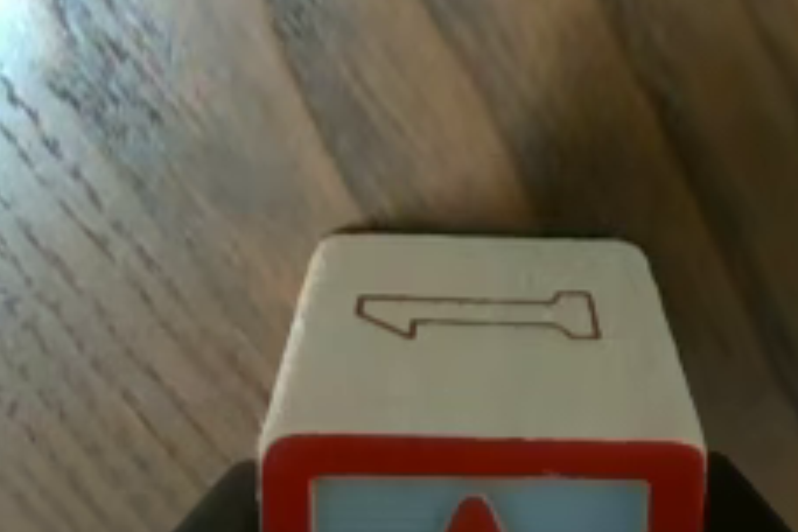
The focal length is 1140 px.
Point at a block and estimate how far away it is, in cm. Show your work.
Pixel: (477, 449)
Edges: (260, 490), (701, 490)
Size in the image = 701 - 260 = 441 px
Actual size ~ 3.0 cm
Depth = focal length * actual size / size in the image = 1140 * 3.0 / 441 = 7.8 cm
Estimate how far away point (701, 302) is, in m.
0.106
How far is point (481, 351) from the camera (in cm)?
8.5
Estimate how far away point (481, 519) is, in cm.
7.7
